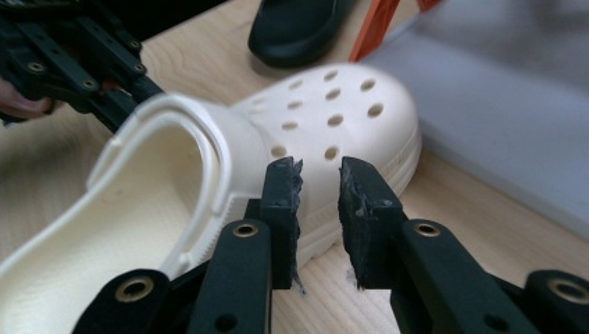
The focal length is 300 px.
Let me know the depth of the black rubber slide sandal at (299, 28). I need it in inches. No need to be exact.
11

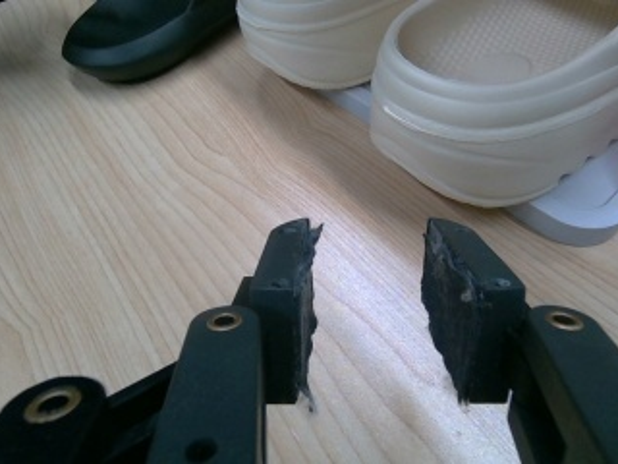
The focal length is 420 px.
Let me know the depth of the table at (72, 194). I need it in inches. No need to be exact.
9

